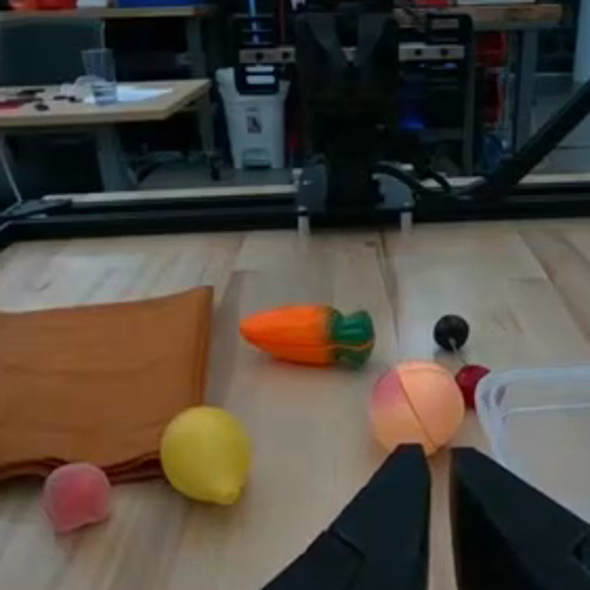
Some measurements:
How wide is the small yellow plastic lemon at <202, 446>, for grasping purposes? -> ~4.3 centimetres
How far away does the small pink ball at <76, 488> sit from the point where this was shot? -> ~32.4 centimetres
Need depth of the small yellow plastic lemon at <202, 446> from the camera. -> ~32.6 centimetres
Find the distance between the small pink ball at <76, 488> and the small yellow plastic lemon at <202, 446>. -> ~6.3 centimetres
